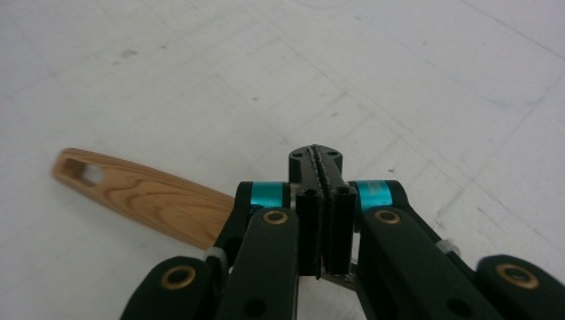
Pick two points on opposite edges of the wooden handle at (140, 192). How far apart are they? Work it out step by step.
Real size ≈ 2.2 cm
Edge pixels: (131, 217), (150, 169)
Size in the image = √((150 - 131)² + (217 - 169)²) = 52 px
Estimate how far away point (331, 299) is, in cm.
11.4
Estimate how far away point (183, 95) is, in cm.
15.8
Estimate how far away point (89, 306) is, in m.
0.110
